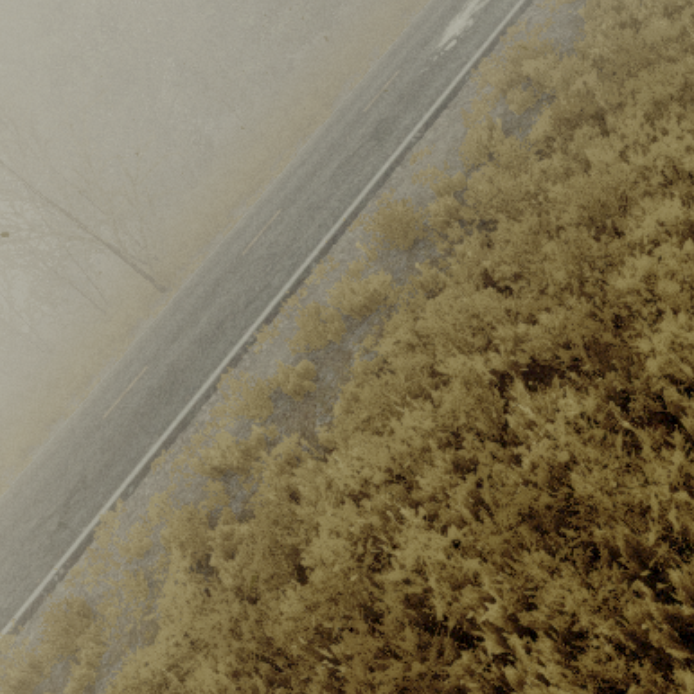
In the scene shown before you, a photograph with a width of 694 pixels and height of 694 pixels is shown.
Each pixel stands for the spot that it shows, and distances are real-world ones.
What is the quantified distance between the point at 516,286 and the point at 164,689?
17.3 feet

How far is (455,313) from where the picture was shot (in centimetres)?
600

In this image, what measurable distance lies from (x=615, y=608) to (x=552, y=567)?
0.38m

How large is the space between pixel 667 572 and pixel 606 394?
1305 millimetres

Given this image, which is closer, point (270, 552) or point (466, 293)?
point (270, 552)

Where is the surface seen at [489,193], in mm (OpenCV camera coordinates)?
(1676, -1878, 7095)

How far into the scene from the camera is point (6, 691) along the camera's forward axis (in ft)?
23.2

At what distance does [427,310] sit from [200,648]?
4013mm

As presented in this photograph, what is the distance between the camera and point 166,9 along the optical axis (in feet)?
96.7

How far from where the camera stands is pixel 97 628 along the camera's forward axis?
7.22 meters

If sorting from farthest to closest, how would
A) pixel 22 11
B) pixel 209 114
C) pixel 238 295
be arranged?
pixel 209 114 > pixel 22 11 > pixel 238 295

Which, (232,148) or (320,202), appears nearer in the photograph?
(320,202)

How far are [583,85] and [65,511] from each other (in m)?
10.8

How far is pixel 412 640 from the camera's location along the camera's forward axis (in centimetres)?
390

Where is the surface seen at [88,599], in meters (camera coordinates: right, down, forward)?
(-3.69, 3.56, 8.01)

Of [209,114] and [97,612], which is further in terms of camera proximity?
[209,114]

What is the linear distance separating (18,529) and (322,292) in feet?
26.8

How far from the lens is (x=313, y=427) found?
23.4 ft

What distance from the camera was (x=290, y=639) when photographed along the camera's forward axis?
4.60m

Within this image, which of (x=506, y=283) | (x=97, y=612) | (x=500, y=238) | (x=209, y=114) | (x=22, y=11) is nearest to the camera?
(x=506, y=283)

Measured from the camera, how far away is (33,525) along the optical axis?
11.0 metres

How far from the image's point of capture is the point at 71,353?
22.4 meters
